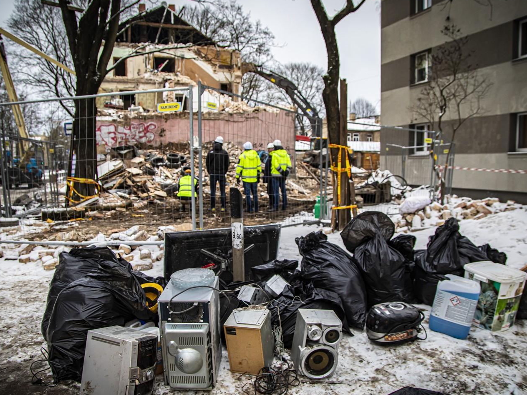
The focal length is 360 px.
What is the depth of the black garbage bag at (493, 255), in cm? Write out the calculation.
Opposite edges: (479, 246), (506, 261)
Physical size ≈ 32.2 cm
Size in the image = √((506 - 479)² + (261 - 246)²) = 31 px
Depth = focal length × physical size / size in the image = 360 × 32.2 / 31 = 373.9 cm
